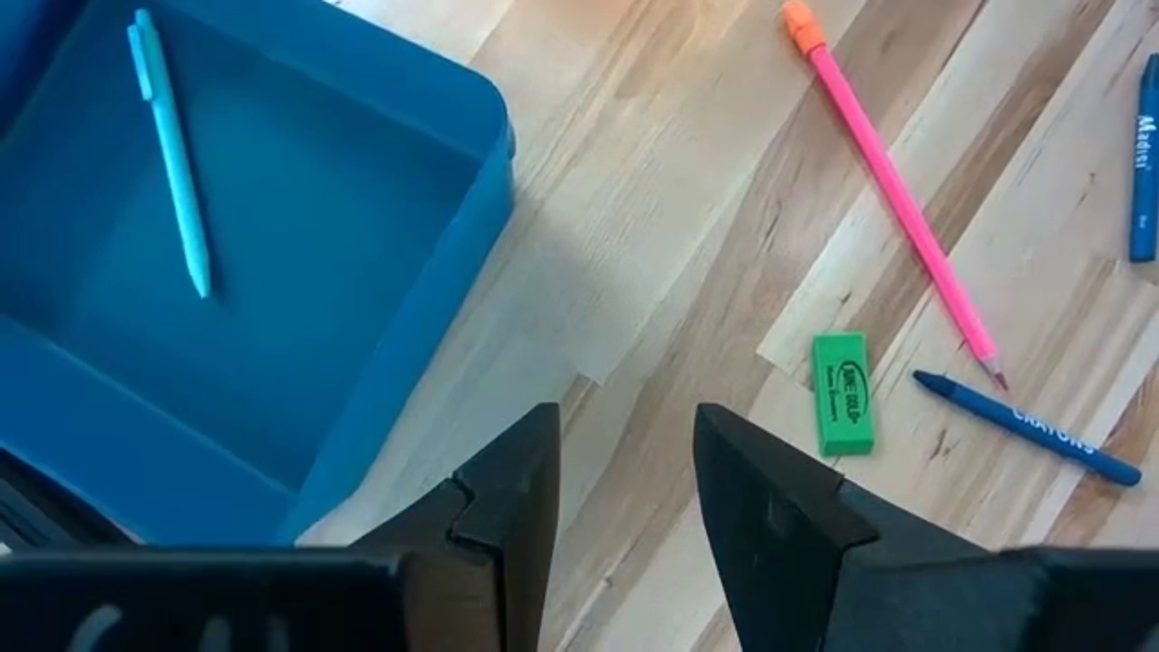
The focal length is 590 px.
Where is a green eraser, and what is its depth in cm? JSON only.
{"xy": [839, 346], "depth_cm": 23.7}
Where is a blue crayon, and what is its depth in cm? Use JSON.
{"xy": [955, 392], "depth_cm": 23.1}
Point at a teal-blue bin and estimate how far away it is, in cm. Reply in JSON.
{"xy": [203, 410], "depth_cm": 25.5}
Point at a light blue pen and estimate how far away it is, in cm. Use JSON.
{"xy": [147, 51], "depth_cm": 26.5}
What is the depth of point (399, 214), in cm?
25.9
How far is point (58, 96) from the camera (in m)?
0.276
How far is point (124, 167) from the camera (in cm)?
27.0
